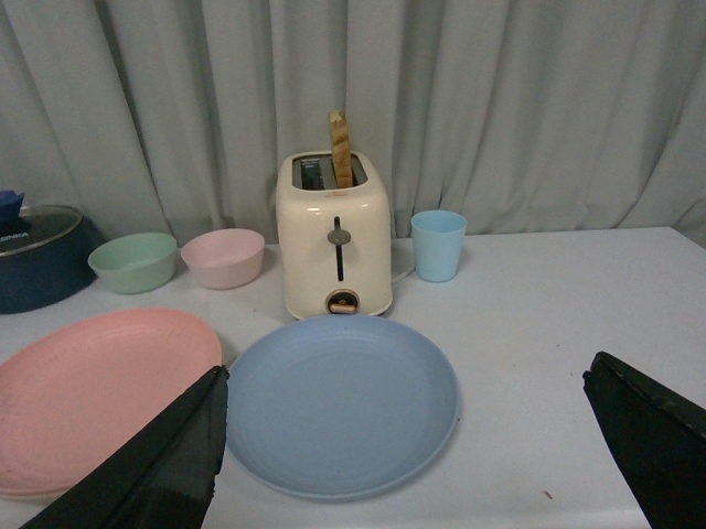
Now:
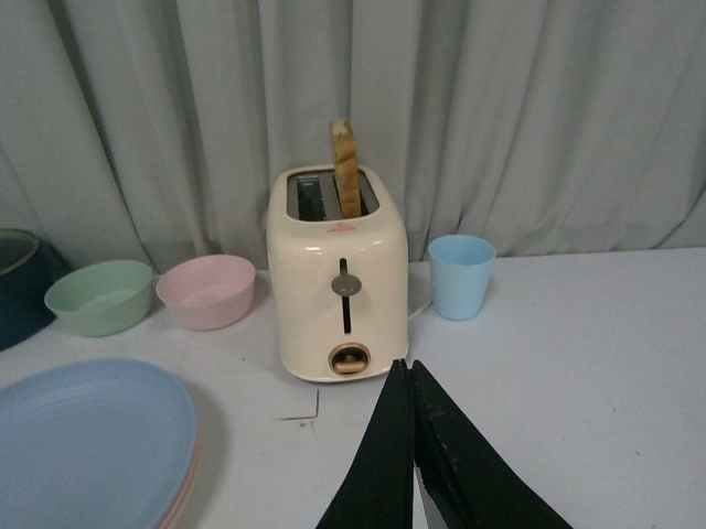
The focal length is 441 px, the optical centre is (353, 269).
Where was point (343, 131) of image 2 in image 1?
[338, 119]
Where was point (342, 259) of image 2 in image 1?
[336, 217]
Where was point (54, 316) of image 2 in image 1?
[95, 277]
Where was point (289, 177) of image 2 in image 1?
[294, 160]
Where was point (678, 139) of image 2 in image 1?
[625, 130]
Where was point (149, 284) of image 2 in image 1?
[173, 252]
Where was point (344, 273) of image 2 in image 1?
[338, 229]
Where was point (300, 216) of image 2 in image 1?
[303, 187]
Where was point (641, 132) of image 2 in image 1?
[592, 124]
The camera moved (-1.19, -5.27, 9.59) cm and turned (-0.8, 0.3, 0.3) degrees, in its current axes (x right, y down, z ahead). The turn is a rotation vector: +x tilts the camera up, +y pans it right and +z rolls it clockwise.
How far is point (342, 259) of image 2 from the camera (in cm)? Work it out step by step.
Match in image 1: (336, 217)
Lens distortion: small
Without the rotation = (336, 217) rotated by (0.8, -0.3, -0.3) degrees = (333, 211)
Shift in y = 211 − 259 = -48 px
Pixels from centre = 211 − 269 = -58 px
Depth = (focal length × move down − pixels from centre × move ahead) / shift = (441 × (-5.27) − (-58) × 9.59) / (-48) = (-2324.07 − (-556.22)) / (-48) = -1767.85 / (-48) = 36.8 cm
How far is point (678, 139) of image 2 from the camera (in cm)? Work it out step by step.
Match in image 1: (625, 130)
Lens distortion: small
Without the rotation = (625, 130) rotated by (0.8, -0.3, -0.3) degrees = (622, 122)
Shift in x = 622 − 678 = -56 px
Pixels from centre = 622 − 353 = 269 px
Depth = (focal length × move right − pixels from centre × move ahead) / shift = (441 × (-1.19) − 269 × 9.59) / (-56) = (-524.79 − 2579.71) / (-56) = -3104.5 / (-56) = 55.4 cm
